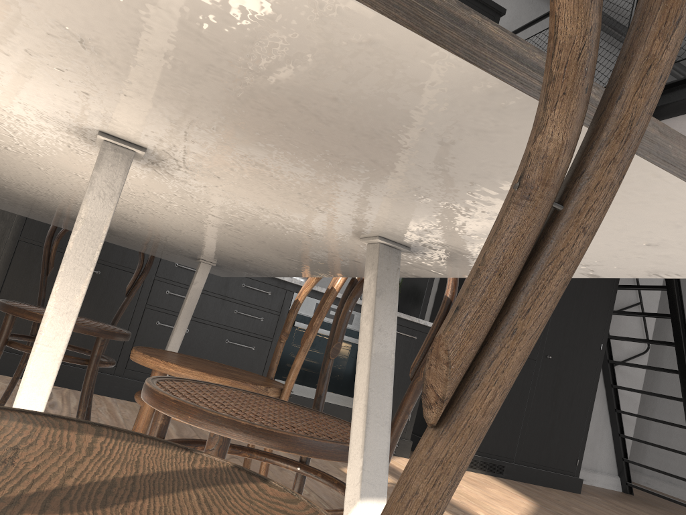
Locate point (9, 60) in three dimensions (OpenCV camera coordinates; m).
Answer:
(-0.29, -0.18, 0.52)

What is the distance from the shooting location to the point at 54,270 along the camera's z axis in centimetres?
323

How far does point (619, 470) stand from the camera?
19.0 ft

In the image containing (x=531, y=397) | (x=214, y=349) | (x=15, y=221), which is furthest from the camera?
(x=531, y=397)

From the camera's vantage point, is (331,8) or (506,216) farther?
(331,8)

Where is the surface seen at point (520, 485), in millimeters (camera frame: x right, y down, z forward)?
(1283, 1614, 4301)

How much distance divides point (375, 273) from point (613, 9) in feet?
20.0

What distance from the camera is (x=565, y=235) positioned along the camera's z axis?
270mm

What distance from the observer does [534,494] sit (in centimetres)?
407

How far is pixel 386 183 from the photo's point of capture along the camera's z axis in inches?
22.5

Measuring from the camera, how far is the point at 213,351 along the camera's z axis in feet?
11.8

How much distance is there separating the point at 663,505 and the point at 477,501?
11.4 ft

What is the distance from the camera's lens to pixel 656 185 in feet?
1.34

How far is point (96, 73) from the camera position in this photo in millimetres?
493

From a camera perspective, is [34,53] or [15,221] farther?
[15,221]

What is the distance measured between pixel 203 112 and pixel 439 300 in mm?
4493

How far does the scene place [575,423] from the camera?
189 inches

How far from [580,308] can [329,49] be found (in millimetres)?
4921

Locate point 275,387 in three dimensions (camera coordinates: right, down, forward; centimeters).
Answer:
(-17, 32, 153)

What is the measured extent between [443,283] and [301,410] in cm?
378

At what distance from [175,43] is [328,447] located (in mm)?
662

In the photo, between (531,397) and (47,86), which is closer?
(47,86)

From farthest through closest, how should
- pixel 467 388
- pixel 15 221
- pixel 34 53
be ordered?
1. pixel 15 221
2. pixel 34 53
3. pixel 467 388
